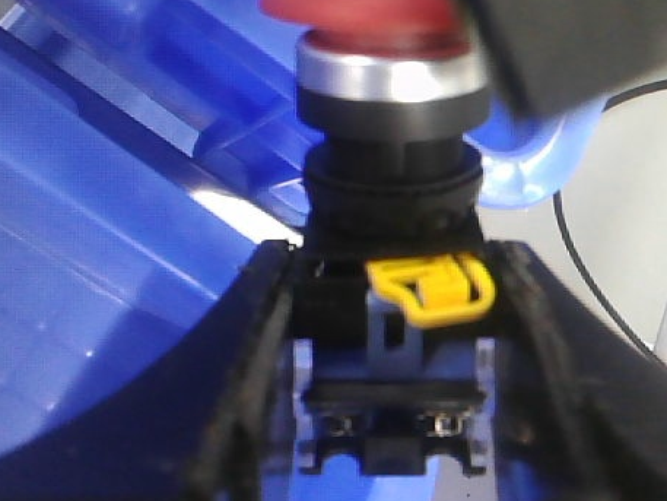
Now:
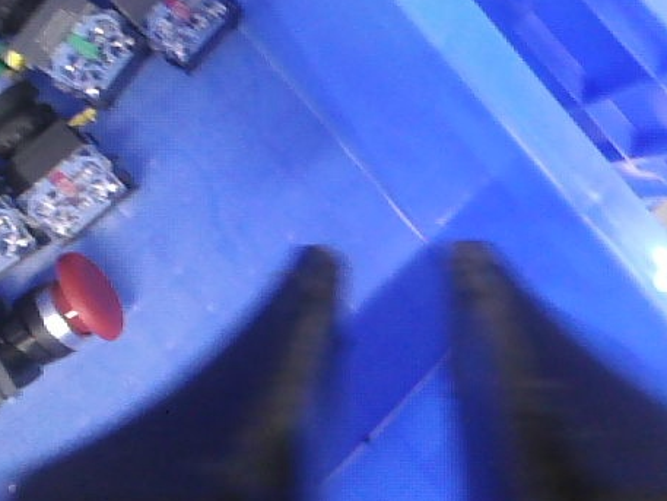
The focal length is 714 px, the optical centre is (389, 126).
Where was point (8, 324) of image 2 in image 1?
out of view
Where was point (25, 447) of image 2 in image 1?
out of view
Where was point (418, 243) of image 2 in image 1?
[118, 309]
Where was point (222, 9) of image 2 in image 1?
out of view
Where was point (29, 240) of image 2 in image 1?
out of view
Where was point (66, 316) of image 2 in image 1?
out of view
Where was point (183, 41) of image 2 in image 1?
out of view
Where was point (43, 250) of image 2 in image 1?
out of view
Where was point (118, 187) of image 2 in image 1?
out of view
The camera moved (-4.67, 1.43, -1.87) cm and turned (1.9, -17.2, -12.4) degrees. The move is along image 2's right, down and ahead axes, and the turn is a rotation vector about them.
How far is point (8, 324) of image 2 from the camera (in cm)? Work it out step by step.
Same point in image 1: out of view, so can't triangulate
Depth by eye: about 27.0 cm
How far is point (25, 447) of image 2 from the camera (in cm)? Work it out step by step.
Same point in image 1: out of view, so can't triangulate
Depth by eye: about 29.1 cm
